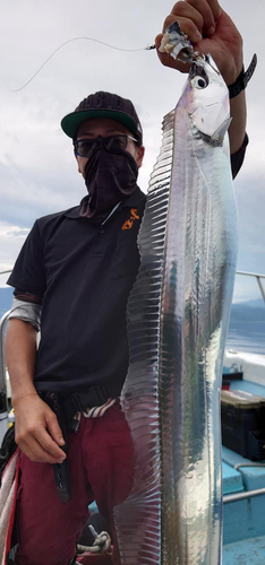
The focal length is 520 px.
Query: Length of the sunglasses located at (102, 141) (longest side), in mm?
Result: 141 millimetres
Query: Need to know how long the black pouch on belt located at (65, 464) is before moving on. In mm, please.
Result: 230 millimetres
